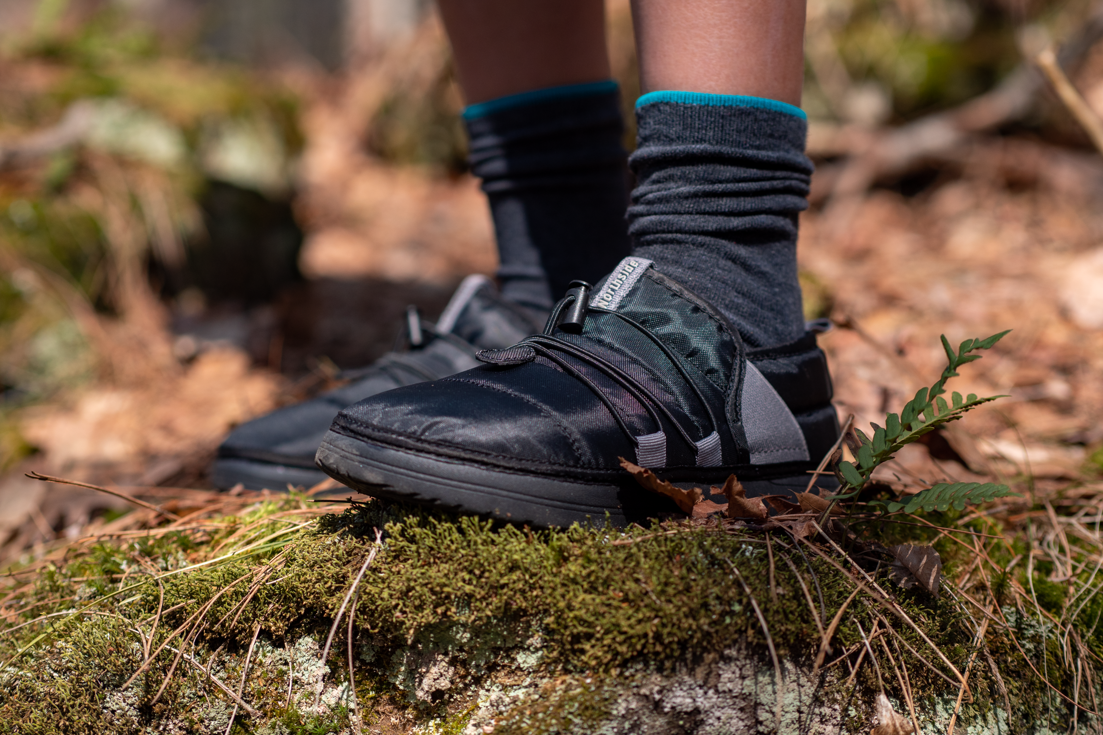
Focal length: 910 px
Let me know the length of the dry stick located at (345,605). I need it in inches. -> It measures roughly 3.6 inches.
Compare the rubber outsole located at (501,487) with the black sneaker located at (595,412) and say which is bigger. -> The black sneaker is the larger one.
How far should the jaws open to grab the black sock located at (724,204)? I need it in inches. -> I'd say 4.2 inches.
